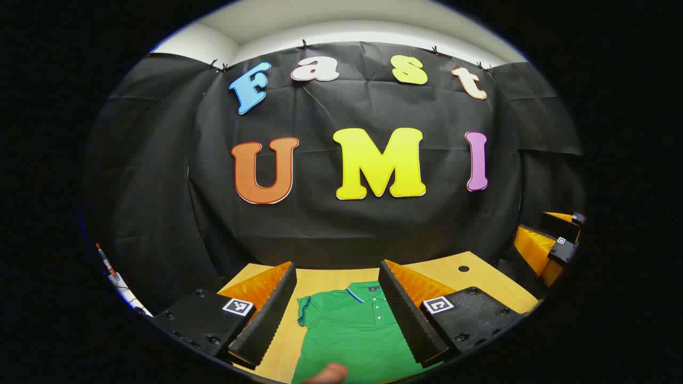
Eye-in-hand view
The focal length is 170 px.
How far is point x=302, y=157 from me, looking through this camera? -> The camera is separated from point x=302, y=157 by 63.6 centimetres.
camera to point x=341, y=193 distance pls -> The camera is separated from point x=341, y=193 by 62.7 centimetres.
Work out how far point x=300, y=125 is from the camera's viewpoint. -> Judging by eye, point x=300, y=125 is 62.9 centimetres from the camera.
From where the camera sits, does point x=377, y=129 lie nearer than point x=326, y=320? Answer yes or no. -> No
